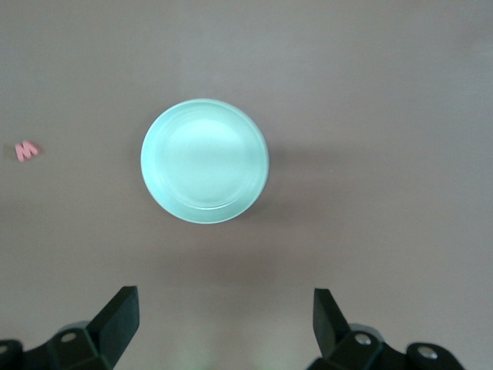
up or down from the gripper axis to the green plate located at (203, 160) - up
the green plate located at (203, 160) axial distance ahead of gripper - 33cm
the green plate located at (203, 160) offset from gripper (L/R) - left by 6cm
